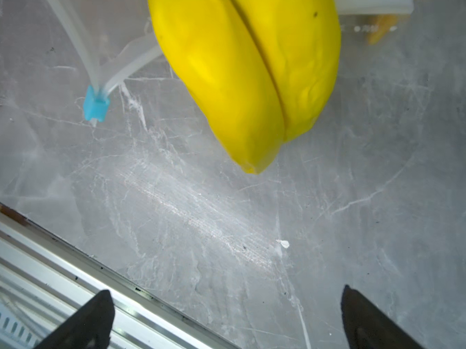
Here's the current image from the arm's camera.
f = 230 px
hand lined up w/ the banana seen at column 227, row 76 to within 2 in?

no

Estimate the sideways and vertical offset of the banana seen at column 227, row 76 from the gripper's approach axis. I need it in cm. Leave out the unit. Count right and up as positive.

(-0.1, 7.9)

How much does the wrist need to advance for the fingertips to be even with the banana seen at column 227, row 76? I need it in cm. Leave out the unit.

2.4

